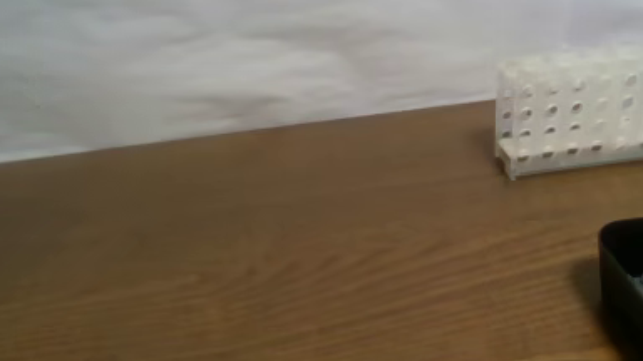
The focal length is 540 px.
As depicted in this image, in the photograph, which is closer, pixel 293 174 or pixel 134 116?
pixel 293 174

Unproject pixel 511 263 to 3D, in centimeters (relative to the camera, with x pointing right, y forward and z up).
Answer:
(13.3, 36.8, -5.8)

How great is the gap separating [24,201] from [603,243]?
52.5 centimetres

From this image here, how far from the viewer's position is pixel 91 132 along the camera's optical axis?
646 mm

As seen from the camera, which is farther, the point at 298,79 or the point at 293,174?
the point at 298,79

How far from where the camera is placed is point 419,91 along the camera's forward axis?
2.048 ft

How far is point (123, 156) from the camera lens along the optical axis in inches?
24.49

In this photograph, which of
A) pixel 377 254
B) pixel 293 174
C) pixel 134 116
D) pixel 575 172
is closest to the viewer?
pixel 377 254

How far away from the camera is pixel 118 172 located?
0.584m

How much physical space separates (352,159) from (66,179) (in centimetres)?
30.2

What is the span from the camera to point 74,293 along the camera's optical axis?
1.351ft

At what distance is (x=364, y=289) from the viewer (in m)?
0.367

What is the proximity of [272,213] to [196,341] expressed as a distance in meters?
0.150

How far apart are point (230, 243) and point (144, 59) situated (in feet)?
0.891

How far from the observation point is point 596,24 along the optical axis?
0.588m

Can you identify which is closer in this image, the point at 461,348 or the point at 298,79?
the point at 461,348

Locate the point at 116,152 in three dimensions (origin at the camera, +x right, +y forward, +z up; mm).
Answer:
(-230, 634, 31)

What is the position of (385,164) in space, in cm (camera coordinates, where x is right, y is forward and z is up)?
(6.3, 52.2, 1.5)

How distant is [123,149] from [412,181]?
34.3 cm

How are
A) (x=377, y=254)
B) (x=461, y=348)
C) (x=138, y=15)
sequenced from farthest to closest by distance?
(x=138, y=15), (x=377, y=254), (x=461, y=348)

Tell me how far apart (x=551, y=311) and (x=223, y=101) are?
17.02 inches

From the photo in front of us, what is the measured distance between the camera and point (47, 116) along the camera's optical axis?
0.636 metres

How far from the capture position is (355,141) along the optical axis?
0.573 m
